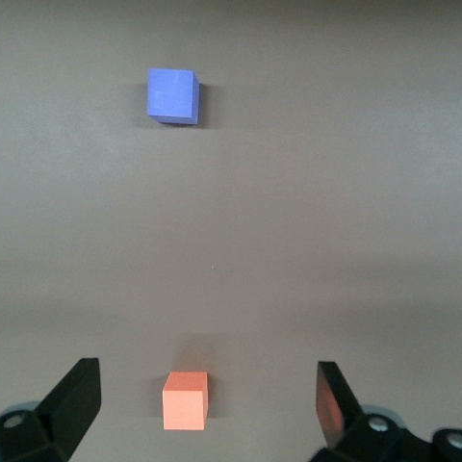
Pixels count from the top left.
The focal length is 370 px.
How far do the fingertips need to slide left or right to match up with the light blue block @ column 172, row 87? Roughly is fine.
I'd say 7 centimeters to the left.

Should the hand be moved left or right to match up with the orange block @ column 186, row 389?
From what I can see, left.

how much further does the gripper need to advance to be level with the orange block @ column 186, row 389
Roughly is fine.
Close to 37 centimeters.

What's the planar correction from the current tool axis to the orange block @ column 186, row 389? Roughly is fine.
You'd move 6 centimeters to the left and 22 centimeters down.

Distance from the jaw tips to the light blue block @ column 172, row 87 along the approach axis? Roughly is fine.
Approximately 35 centimeters.

